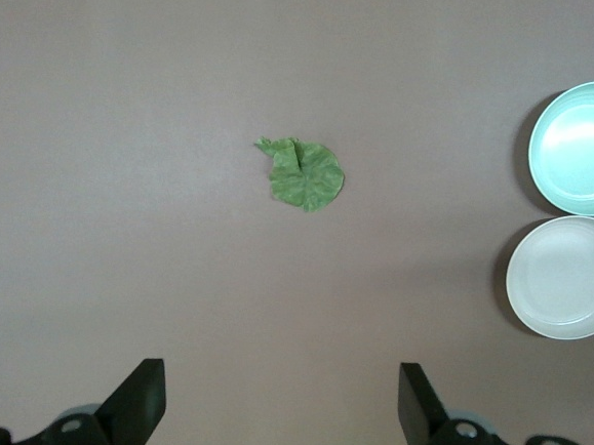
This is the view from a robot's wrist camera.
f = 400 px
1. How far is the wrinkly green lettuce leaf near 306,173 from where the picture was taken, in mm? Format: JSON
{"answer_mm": 628}
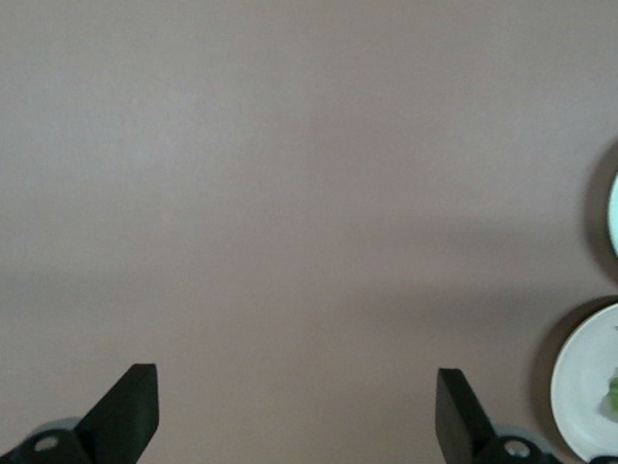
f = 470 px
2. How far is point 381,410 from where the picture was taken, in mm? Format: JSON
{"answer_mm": 523}
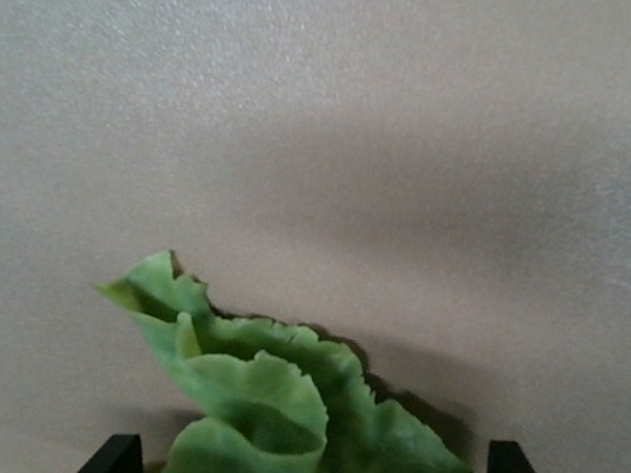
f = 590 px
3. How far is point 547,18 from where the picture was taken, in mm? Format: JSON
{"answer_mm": 130}
